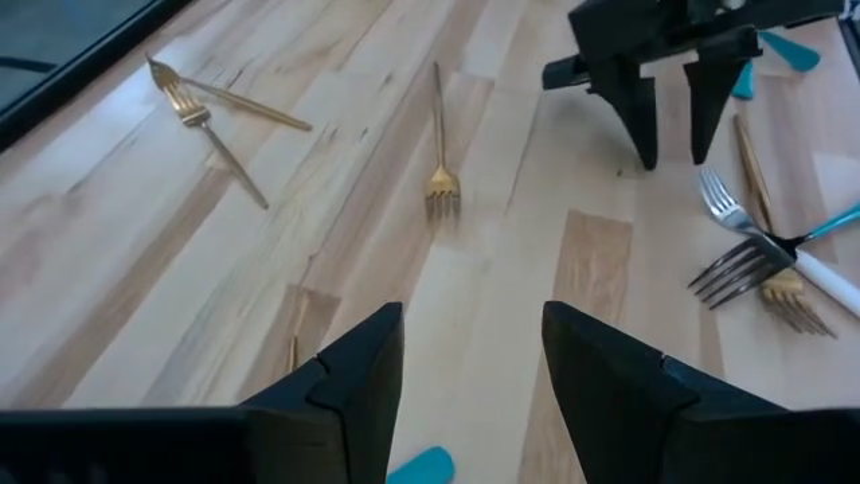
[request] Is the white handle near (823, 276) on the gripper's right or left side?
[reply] right
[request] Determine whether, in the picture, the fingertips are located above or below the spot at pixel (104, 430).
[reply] above
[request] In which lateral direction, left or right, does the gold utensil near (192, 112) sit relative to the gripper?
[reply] left
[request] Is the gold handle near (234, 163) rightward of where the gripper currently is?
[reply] no
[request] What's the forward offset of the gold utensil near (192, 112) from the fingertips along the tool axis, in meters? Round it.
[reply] around 0.33 m
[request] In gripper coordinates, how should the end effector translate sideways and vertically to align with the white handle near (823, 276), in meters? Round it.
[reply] right 0.23 m / down 0.06 m
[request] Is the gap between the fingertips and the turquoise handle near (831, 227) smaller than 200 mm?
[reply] no
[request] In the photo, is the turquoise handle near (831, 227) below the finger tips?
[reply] no
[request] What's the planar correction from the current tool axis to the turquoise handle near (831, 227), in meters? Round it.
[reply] right 0.26 m / down 0.03 m
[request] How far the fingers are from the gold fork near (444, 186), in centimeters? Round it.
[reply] around 24 cm
